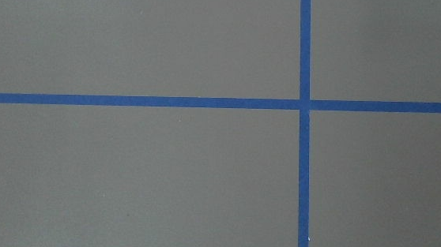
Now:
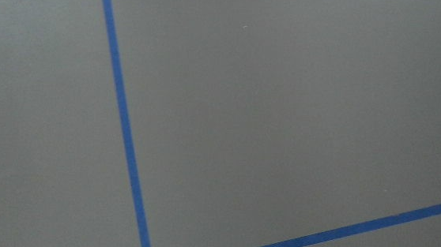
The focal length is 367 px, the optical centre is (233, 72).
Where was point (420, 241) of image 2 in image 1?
out of view
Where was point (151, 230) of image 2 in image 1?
[309, 60]
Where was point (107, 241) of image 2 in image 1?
[260, 60]
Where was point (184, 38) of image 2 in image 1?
out of view
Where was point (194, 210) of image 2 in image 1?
[360, 50]
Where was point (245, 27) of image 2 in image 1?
out of view
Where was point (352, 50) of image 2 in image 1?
out of view
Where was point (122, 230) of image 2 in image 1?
[278, 52]
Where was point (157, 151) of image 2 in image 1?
out of view
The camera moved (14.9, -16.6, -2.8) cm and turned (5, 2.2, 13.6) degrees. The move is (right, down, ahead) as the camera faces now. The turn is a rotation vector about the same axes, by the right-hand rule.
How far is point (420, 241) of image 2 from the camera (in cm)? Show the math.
Match in image 1: out of view, so can't triangulate
Estimated depth ≈ 38.3 cm
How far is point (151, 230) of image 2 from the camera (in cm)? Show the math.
Match in image 1: (309, 60)
Lens distortion: small
Without the rotation = (309, 60) rotated by (-5, -2.2, -13.6) degrees = (293, 76)
Disparity in y = 76 − 230 = -154 px
Pixels from centre = 76 − 72 = 4 px
Depth = (focal length × move down − pixels from centre × move ahead) / disparity = (367 × (-16.6) − 4 × (-2.8)) / (-154) = (-6092.2 − (-11.2)) / (-154) = -6081 / (-154) = 39.5 cm
